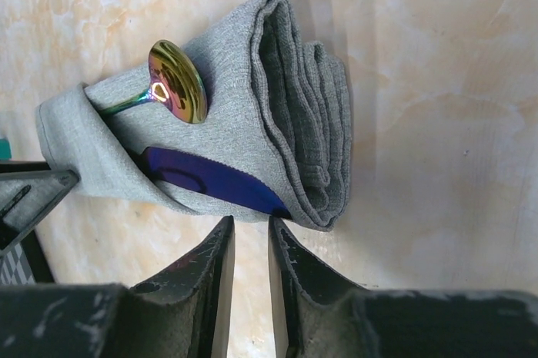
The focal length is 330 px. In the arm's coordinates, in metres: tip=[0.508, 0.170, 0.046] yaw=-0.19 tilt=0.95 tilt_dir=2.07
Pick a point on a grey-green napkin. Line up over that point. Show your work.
Grey-green napkin: at (275, 130)
Where the gripper would land: (259, 218)
Offset right in the picture ≈ 0.018 m
Offset up in the picture ≈ 0.041 m
Picture right, in the arm's axes = (cos(yaw), sin(yaw)) = (cos(-0.19), sin(-0.19)) = (0.982, -0.189)
Picture up, in the arm's axes = (-sin(yaw), cos(yaw)) = (0.189, 0.982)
Move = offset right × picture right + offset up × picture up = 0.018 × (0.982, -0.189) + 0.041 × (0.189, 0.982) = (0.025, 0.037) m
Target = tip + move = (0.508, 0.170) + (0.025, 0.037) = (0.533, 0.207) m
Distance to move = √(0.025² + 0.037²) = 0.045 m
Lined up already (within 0.02 m)? 0.045 ≥ 0.02, so no
